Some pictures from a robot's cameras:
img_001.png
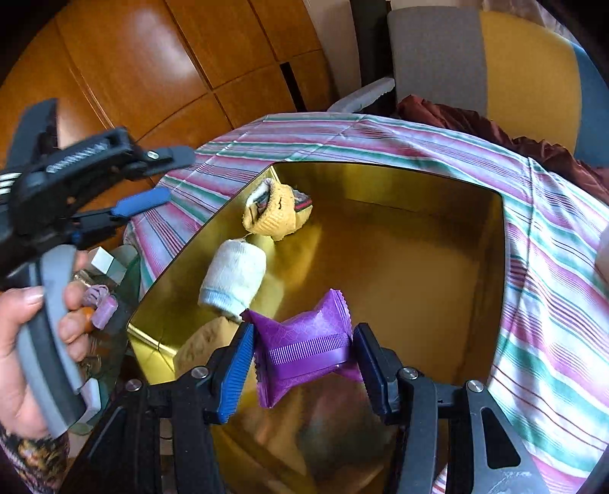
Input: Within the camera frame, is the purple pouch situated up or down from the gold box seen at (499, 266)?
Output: Down.
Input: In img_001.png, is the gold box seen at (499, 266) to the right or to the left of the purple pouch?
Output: Right.
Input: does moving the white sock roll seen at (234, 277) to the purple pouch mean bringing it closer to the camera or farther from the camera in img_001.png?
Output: Closer.
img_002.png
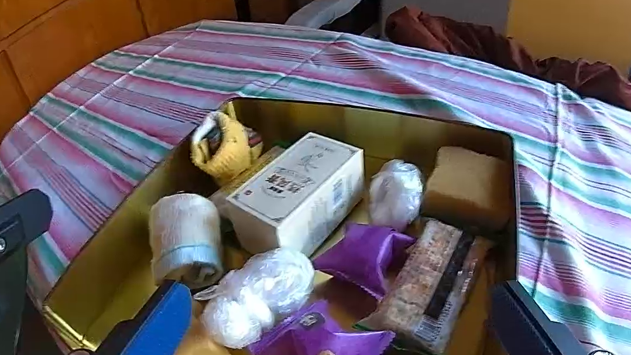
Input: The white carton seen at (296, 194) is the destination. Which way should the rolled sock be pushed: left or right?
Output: Right.
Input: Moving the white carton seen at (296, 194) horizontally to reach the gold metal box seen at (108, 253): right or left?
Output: Left.
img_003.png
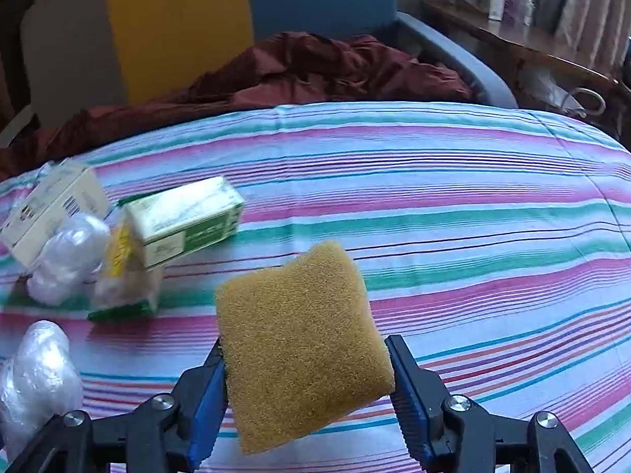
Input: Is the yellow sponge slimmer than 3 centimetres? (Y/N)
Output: N.
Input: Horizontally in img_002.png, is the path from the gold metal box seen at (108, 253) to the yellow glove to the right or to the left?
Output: Right.
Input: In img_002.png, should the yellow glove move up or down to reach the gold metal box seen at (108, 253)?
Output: Down.
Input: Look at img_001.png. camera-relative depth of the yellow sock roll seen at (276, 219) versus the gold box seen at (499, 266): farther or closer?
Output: Farther.
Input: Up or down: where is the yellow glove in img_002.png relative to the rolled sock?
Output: Up.
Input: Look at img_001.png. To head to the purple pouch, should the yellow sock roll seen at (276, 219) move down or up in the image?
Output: Down.
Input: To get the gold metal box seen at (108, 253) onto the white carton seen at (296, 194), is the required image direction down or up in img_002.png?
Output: Up.
